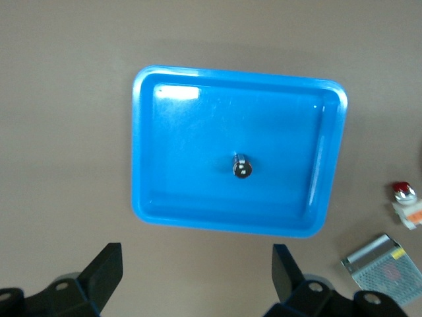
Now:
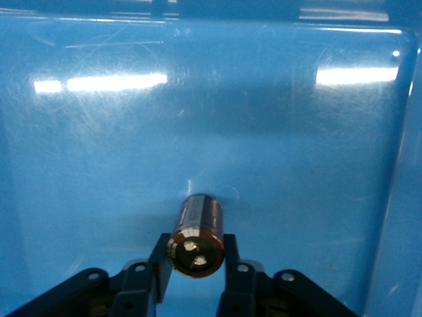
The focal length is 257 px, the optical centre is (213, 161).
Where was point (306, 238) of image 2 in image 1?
[284, 171]
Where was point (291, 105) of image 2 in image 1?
[277, 116]
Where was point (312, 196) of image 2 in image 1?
[286, 153]
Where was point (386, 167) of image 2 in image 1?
[316, 141]
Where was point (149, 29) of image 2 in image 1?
[225, 88]
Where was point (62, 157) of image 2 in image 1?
[188, 134]
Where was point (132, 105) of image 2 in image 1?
[216, 115]
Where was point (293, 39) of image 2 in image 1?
[277, 92]
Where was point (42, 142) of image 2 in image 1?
[181, 128]
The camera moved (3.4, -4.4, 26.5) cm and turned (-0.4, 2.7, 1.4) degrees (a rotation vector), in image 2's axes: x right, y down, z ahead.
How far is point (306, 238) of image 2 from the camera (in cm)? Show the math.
Match in image 1: (284, 171)
Lens distortion: small
Corrected for the turn = (284, 171) rotated by (0.4, -2.7, -1.4) degrees = (271, 168)
Parallax in y = 168 - 238 = -70 px
Pixels from centre = 168 - 161 = 7 px
Depth = (focal length * move down - pixels from centre * move ahead) / parallax = (257 * (-4.4) - 7 * 26.5) / (-70) = (-1130.8 - 185.5) / (-70) = -1316.3 / (-70) = 18.8 cm
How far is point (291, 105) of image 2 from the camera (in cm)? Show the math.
Match in image 1: (277, 116)
Lens distortion: small
Corrected for the turn = (277, 116) rotated by (0.4, -2.7, -1.4) degrees = (263, 113)
Parallax in x = 263 - 291 = -28 px
Pixels from centre = 263 - 213 = 50 px
Depth = (focal length * move right - pixels from centre * move ahead) / parallax = (257 * 3.4 - 50 * 26.5) / (-28) = (873.8 - 1325) / (-28) = -451.2 / (-28) = 16.1 cm
